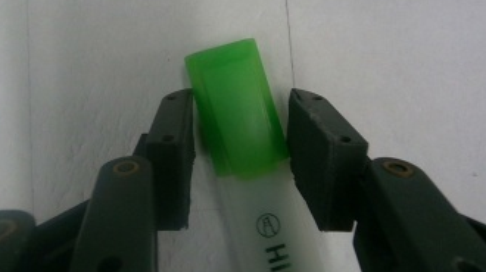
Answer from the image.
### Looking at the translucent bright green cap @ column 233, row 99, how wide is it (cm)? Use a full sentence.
A grasp on the translucent bright green cap @ column 233, row 99 requires a jaw opening of about 2.3 centimeters.

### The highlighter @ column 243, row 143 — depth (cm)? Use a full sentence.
The distance from the camera to the highlighter @ column 243, row 143 is 9.6 centimeters.

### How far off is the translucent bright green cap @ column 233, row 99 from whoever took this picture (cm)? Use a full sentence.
The depth of the translucent bright green cap @ column 233, row 99 is 9.7 centimeters.

